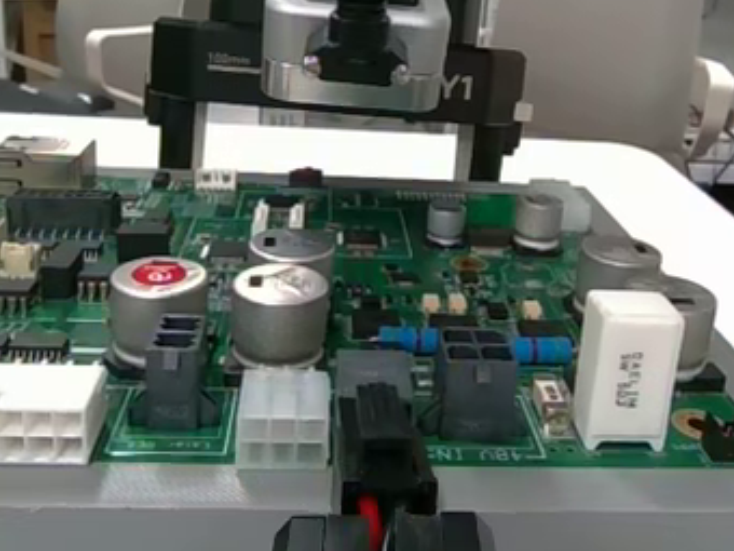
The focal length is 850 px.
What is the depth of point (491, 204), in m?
0.249
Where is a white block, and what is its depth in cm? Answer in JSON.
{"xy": [629, 355], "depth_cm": 14.0}
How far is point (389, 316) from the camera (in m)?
0.183
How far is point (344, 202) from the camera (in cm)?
24.9
